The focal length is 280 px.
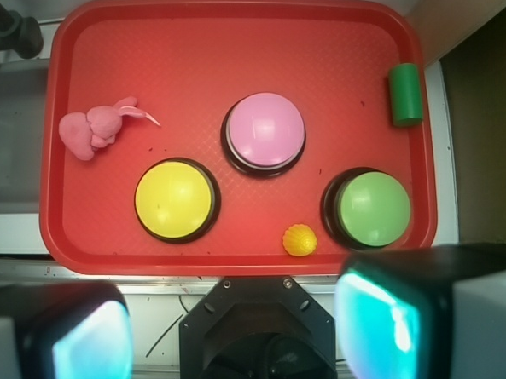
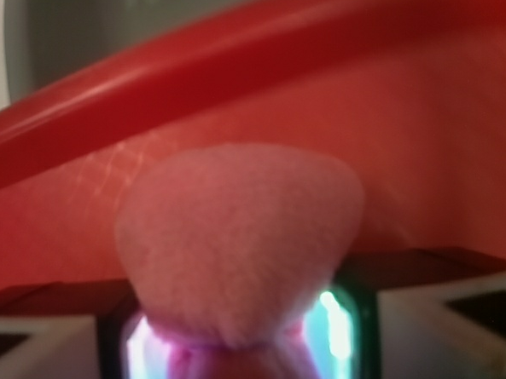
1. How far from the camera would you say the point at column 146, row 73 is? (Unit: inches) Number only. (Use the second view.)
3
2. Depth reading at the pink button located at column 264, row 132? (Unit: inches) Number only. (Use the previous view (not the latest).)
11
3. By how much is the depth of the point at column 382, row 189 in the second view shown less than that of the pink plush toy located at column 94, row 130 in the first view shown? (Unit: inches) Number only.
7
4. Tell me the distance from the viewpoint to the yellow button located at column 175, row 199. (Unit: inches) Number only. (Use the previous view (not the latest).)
10
